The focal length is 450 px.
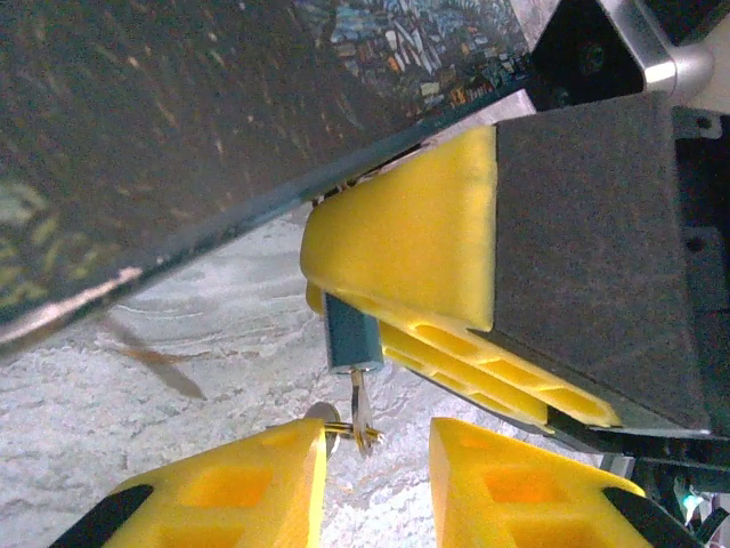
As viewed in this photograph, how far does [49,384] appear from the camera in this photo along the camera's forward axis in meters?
0.10

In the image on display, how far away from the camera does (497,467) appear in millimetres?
70

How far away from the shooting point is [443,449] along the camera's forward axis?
0.08 m

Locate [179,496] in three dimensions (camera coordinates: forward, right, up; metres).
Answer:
(0.062, -0.026, -0.031)

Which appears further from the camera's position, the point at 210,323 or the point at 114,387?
the point at 210,323

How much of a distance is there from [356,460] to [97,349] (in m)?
0.09

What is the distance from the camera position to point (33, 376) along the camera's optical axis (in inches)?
3.66

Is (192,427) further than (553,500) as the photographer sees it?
Yes

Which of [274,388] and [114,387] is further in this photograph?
[274,388]

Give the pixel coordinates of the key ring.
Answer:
[340,432]

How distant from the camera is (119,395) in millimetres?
104

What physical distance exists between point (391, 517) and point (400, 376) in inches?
1.93

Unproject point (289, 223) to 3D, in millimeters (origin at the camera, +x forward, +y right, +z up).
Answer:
(153, -25, 17)

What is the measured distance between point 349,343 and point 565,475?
0.04 metres

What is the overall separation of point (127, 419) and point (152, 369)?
0.01 m

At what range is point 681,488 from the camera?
0.36m

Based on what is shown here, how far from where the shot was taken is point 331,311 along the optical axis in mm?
92

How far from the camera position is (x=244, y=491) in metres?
0.07
